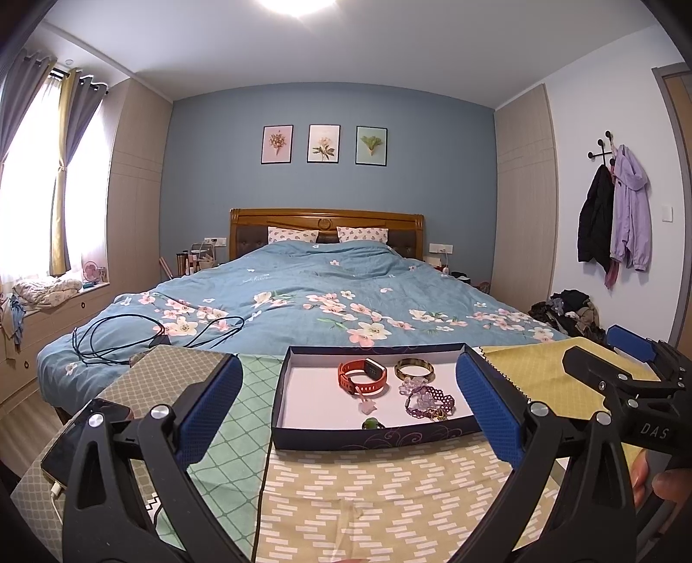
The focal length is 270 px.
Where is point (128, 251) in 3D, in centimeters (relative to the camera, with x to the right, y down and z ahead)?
(-207.7, -26.0, 185.8)

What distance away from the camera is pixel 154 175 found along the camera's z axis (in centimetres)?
209.6

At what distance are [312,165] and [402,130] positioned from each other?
0.961 metres

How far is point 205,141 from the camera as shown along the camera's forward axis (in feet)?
7.258

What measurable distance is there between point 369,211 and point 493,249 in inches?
55.35

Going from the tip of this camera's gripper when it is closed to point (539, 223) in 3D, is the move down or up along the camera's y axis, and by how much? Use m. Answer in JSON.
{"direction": "up", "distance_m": 0.508}

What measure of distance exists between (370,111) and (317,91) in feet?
1.887

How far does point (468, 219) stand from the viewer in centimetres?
248.6

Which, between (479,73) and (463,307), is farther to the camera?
(479,73)

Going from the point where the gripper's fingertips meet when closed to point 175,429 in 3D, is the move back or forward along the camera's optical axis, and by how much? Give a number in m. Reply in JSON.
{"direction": "back", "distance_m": 0.073}

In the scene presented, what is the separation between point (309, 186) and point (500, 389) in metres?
2.499

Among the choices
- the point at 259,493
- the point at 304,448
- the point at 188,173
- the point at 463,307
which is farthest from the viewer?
the point at 188,173

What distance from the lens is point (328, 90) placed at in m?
2.186

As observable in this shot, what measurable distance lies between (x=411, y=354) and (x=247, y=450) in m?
0.293

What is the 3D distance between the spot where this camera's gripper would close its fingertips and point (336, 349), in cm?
28.4

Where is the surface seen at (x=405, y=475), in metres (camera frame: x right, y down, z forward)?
(0.053, 0.184, 0.195)

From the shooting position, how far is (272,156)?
7.515 feet

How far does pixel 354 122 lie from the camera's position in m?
2.266

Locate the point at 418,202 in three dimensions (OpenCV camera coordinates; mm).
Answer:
(674, -733, 2438)

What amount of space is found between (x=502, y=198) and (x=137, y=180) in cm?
368.5

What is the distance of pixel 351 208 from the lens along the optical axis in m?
2.423

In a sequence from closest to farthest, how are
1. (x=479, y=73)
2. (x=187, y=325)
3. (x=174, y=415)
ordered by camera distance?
1. (x=174, y=415)
2. (x=187, y=325)
3. (x=479, y=73)

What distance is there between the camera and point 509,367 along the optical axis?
388mm

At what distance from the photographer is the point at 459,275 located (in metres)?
2.518

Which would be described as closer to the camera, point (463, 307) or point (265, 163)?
point (463, 307)

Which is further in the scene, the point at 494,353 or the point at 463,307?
the point at 463,307

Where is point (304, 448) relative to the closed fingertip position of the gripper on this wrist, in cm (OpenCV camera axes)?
(-4.4, 13.3, 9.3)
